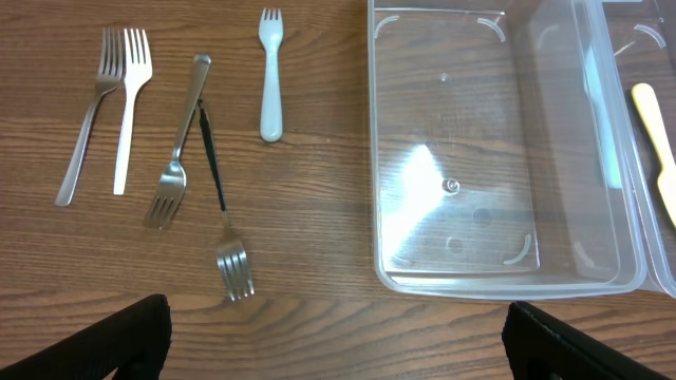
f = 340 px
To face the metal fork located at column 109, row 75 head-on, the hand should translate 23.7 centimetres to the left and 2.5 centimetres up.
To face the white fork located at column 137, row 52 head-on, the hand should translate 21.2 centimetres to the left and 4.6 centimetres up.
Ignoring sideways offset, the metal fork located at column 109, row 75 is ahead of the fingertips along the tool axis by 29.6 centimetres.
